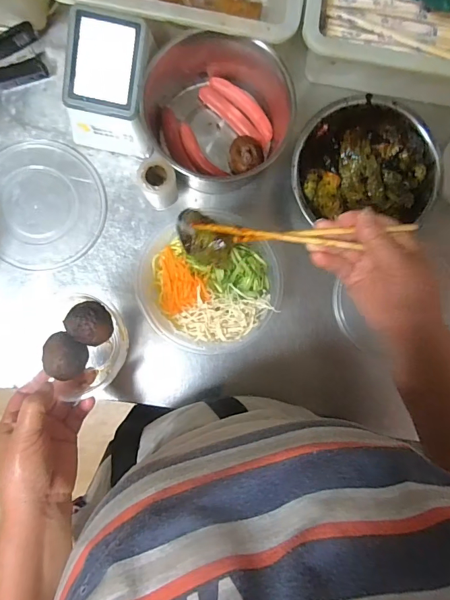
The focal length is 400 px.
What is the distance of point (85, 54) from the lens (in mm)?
599

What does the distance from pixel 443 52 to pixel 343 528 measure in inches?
21.54

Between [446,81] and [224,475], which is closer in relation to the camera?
[224,475]

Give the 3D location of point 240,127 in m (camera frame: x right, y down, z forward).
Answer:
(0.020, -0.229, 0.528)

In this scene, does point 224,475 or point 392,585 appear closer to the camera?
point 392,585

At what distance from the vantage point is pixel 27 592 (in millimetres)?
328

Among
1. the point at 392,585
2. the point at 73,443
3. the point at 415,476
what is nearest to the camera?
the point at 392,585

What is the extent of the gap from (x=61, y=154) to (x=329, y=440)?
0.477m

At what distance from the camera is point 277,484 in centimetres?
26.9

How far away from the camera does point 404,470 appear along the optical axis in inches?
10.99

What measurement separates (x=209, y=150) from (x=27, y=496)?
454mm

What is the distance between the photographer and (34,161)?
521mm

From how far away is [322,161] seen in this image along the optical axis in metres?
0.541

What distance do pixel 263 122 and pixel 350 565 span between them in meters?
0.488

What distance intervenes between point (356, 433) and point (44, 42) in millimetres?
584

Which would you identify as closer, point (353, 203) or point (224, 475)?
point (224, 475)

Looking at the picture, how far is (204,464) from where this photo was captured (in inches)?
11.50

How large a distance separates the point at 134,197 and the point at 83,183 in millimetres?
66

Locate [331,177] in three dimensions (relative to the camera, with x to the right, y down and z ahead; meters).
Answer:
(0.135, -0.156, 0.508)

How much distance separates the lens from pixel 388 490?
26.5cm

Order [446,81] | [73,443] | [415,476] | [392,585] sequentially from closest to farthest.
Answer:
[392,585] < [415,476] < [73,443] < [446,81]

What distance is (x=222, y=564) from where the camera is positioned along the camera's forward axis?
0.752 feet

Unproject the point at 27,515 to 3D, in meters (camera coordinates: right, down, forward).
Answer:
(-0.166, 0.181, 0.335)
